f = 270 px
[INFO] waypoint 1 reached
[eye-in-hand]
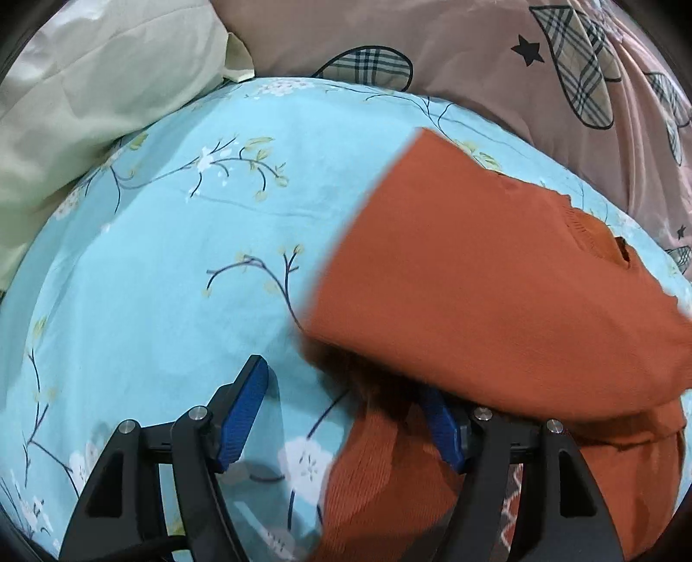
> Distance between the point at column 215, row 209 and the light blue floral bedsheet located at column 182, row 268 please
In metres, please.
About 0.050 meters.
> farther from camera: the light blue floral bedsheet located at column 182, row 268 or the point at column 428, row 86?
The point at column 428, row 86.
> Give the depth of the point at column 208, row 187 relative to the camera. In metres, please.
About 0.174 meters.
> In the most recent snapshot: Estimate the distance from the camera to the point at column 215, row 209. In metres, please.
About 0.164 meters.
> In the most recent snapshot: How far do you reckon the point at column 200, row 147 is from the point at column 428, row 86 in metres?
About 0.296 meters.
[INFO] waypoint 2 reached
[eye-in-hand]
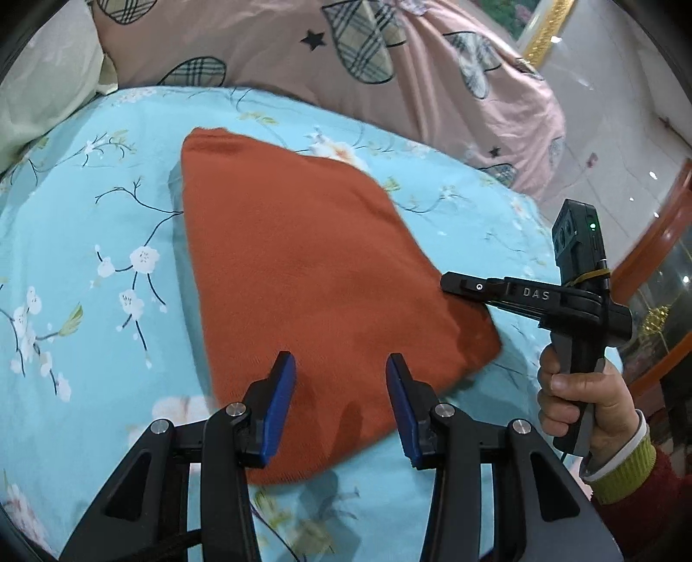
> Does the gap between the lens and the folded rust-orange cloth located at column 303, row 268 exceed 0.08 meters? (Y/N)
Y.
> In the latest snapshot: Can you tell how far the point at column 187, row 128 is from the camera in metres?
About 0.270 meters.
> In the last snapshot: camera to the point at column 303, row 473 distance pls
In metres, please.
About 0.115 meters.
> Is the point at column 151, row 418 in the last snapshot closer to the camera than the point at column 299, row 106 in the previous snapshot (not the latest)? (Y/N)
Y.
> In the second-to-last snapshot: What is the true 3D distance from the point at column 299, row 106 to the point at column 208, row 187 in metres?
About 0.146 meters.
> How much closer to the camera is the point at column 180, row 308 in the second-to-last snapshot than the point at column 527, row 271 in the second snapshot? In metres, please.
0.299 meters.
